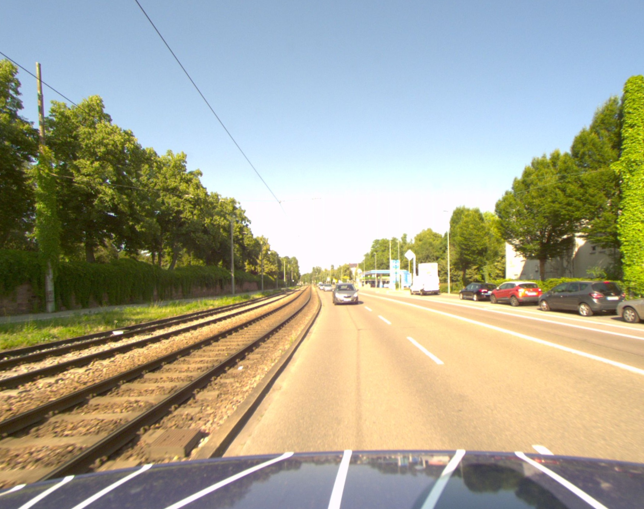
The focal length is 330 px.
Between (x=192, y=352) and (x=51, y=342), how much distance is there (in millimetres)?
4400

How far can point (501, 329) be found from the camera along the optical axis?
1060 cm

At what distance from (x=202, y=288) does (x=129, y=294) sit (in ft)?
38.7

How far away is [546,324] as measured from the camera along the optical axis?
1199 centimetres

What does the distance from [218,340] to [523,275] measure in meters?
35.9

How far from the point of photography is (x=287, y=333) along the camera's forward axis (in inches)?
440

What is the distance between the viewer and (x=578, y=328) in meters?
11.0

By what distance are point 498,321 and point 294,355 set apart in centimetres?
923

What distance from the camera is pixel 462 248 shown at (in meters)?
34.2

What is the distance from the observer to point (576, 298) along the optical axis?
1446 centimetres

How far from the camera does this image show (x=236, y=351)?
8827mm

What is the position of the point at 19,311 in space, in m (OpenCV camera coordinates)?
(-14.14, 2.80, 16.78)

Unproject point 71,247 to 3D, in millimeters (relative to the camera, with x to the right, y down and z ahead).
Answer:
(-21873, -427, 31569)

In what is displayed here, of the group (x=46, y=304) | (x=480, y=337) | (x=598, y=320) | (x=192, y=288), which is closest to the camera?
(x=480, y=337)

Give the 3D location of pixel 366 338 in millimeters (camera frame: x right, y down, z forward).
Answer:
(1365, 2524, 9681)

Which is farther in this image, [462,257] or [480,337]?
[462,257]

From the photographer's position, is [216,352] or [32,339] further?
[32,339]

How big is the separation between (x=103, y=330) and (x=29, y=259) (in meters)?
9.15

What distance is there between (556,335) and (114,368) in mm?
11723

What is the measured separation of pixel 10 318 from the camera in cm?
1619

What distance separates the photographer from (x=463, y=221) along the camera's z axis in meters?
34.4

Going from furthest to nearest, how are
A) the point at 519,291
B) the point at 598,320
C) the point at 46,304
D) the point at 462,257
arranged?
the point at 462,257
the point at 519,291
the point at 46,304
the point at 598,320

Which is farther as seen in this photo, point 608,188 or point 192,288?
point 192,288
